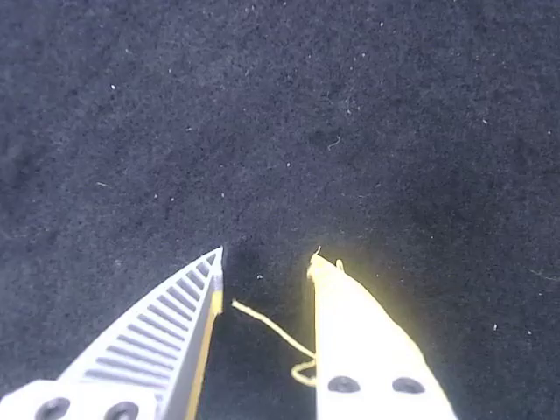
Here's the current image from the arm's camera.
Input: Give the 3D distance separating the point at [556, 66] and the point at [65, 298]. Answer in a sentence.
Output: That's roughly 19.6 centimeters.
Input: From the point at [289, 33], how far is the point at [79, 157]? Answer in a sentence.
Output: I'd say 8.3 centimeters.
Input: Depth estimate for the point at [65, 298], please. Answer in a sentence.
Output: The point at [65, 298] sits about 12.7 centimeters away.
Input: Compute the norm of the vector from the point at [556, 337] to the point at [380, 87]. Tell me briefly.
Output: ~11.3 centimeters
